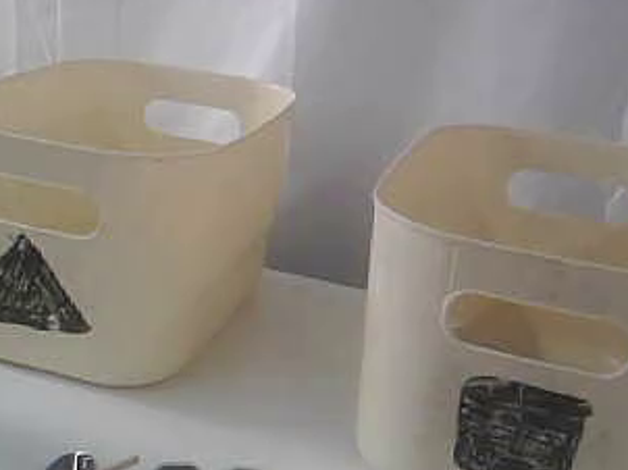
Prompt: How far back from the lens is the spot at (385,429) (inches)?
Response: About 19.8 in from the camera.

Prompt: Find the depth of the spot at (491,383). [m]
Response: I'd estimate 0.462 m.

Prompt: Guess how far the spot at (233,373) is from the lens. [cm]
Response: The depth is 61.8 cm.

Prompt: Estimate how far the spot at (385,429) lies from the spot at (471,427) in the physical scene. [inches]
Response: ~1.8 in

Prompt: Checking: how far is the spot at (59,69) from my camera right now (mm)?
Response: Approximately 696 mm.

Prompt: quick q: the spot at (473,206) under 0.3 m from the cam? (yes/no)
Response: No

